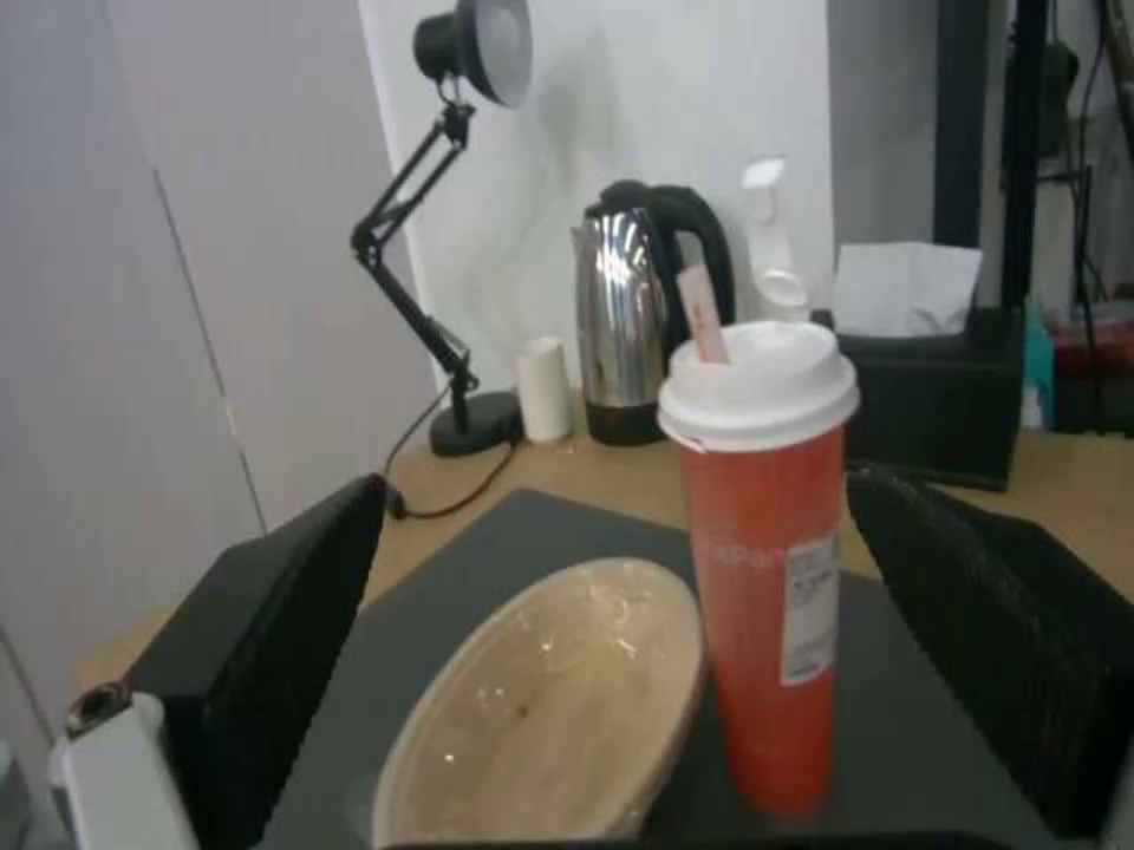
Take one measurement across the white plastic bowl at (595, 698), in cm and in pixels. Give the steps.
True span ≈ 16.0 cm
Edge pixels: (416, 706), (699, 694)
Apparent span = √((699 - 416)² + (706 - 694)²) = 283 px
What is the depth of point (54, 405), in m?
0.959
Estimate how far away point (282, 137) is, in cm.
105.9
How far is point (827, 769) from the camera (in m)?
0.308
